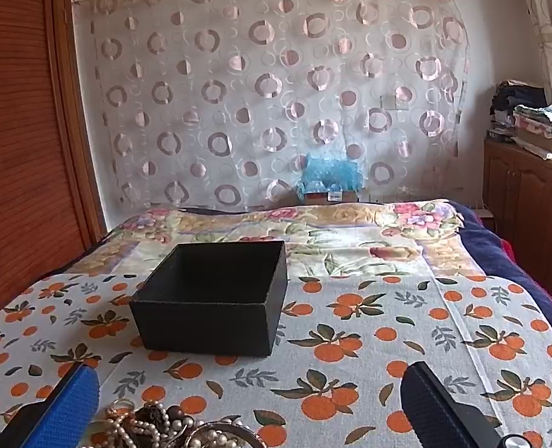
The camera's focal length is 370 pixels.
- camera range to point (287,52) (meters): 1.97
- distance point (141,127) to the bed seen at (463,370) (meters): 2.27
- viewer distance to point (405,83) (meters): 1.93
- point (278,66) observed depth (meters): 2.00
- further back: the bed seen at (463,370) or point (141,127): point (141,127)
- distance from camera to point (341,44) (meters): 1.92
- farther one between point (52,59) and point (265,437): point (52,59)
